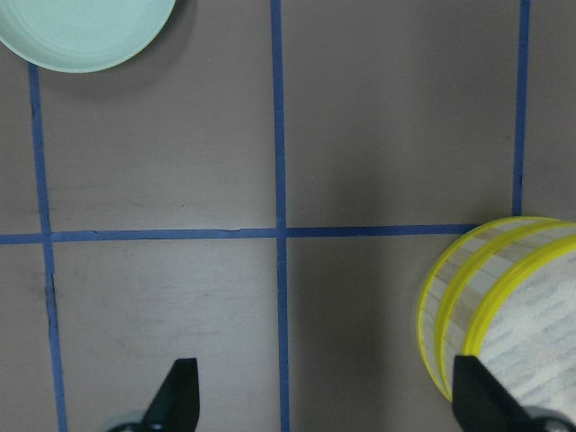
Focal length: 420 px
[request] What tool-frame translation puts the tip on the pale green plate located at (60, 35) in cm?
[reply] left 23.6, up 20.8 and forward 26.5
